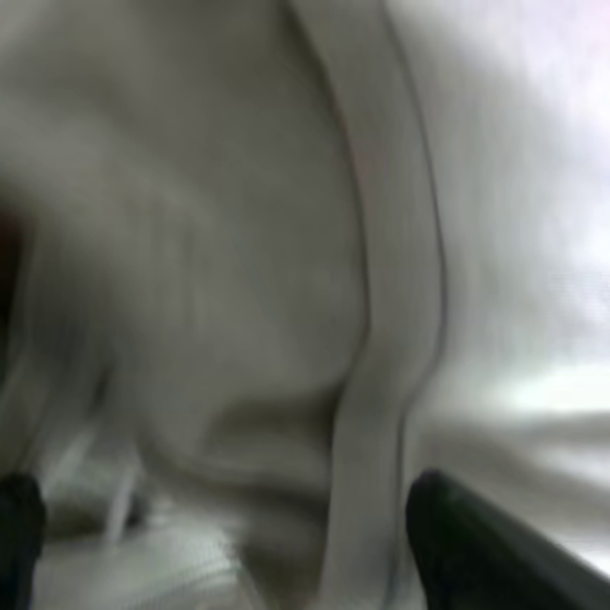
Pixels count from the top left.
Prompt: Estimate how far the cream garment seen at (x=277, y=310) sits to the left or right of the gripper tips. Report lengths in centimeters.
Response: Roughly 1.1 centimetres to the right for the cream garment seen at (x=277, y=310).

Prompt: How far past the fingertips, in the pointing direction, is the cream garment seen at (x=277, y=310)? Report lengths in centimeters.
Response: About 2.6 centimetres.

